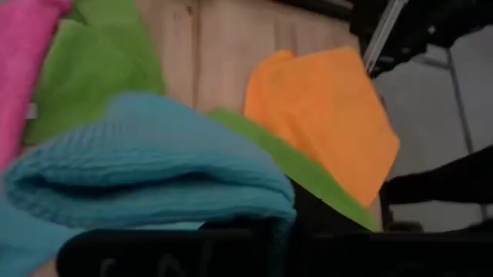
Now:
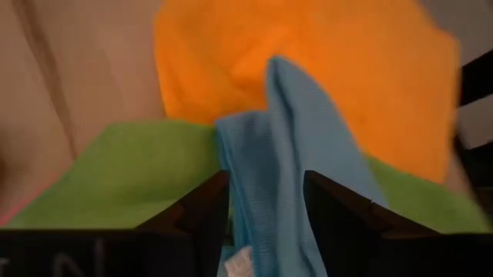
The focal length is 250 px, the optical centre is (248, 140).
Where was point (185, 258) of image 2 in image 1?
on the gripper
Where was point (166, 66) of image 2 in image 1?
[252, 89]
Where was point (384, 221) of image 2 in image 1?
on the gripper
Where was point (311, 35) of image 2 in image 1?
[324, 102]
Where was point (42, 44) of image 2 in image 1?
[199, 56]
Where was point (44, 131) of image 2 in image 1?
[186, 96]
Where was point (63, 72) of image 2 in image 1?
[203, 73]
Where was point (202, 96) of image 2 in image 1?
[264, 110]
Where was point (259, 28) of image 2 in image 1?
[300, 89]
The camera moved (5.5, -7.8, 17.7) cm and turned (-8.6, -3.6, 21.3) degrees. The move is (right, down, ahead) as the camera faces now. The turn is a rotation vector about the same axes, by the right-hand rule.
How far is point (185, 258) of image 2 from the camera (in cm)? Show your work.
Same point in image 1: it moves with the camera, so can't triangulate
Estimated depth ≈ 5.1 cm
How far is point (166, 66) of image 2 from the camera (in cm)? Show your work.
Same point in image 1: (252, 89)
Lens distortion: small
Without the rotation = (252, 89) rotated by (8.6, 3.6, -21.3) degrees = (241, 48)
Disparity in x = 241 − 166 = 75 px
Pixels from centre = 241 − 248 = -7 px
Depth = (focal length × move right − pixels from centre × move ahead) ÷ disparity = (250 × 5.5 − (-7) × 17.7) ÷ 75 = (1375 − (-123.9)) ÷ 75 = 1498.9 ÷ 75 = 20.0 cm
